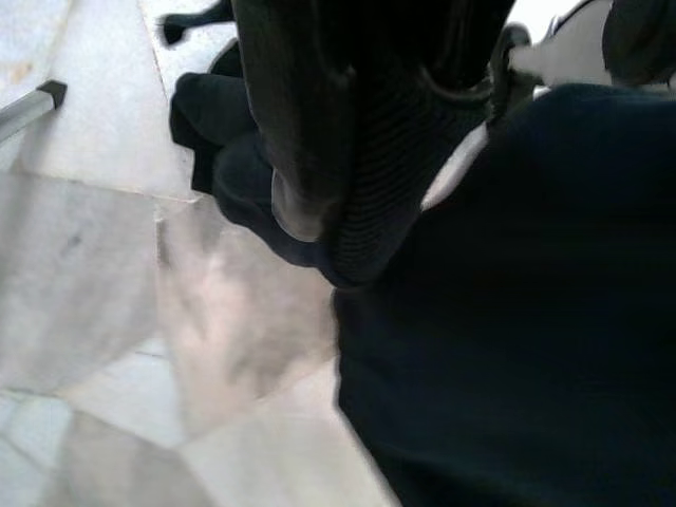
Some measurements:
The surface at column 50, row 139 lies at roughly 58 centimetres from the camera.
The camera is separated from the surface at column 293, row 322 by 66 centimetres.
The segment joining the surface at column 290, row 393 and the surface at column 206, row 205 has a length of 32 centimetres.
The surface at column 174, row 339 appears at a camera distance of 64 centimetres.
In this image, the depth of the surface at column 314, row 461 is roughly 69 centimetres.
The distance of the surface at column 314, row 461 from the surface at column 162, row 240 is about 43 centimetres.
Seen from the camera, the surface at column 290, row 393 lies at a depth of 67 centimetres.
